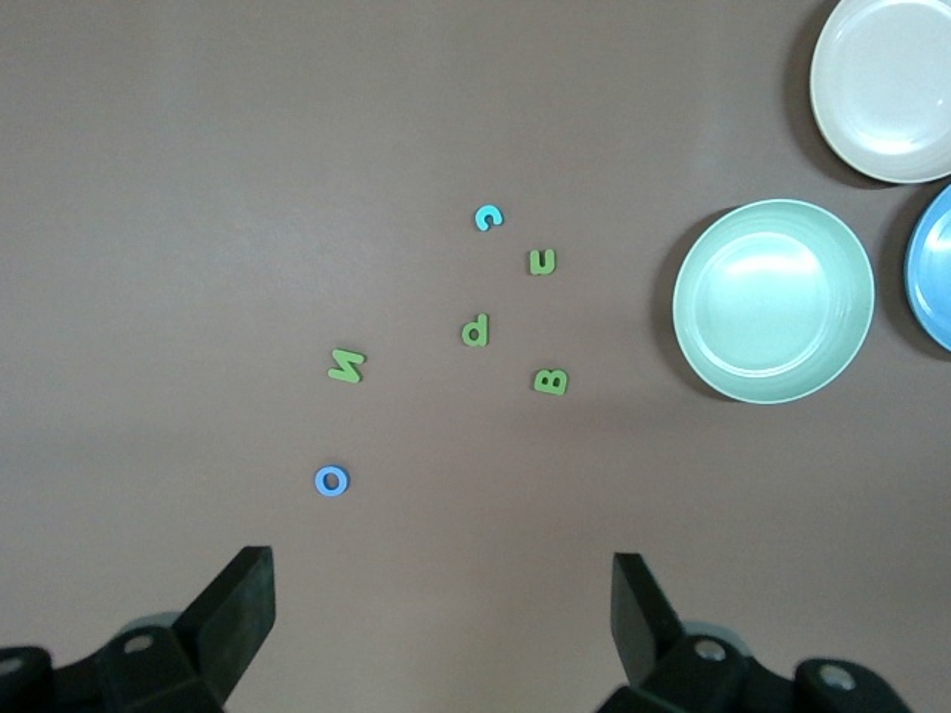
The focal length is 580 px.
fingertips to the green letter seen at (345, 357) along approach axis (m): 0.419
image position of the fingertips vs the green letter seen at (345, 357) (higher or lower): lower
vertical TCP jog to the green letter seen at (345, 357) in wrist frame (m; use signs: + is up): 0.031
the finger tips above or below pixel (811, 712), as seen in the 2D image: above
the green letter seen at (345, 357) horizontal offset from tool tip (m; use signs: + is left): 0.126
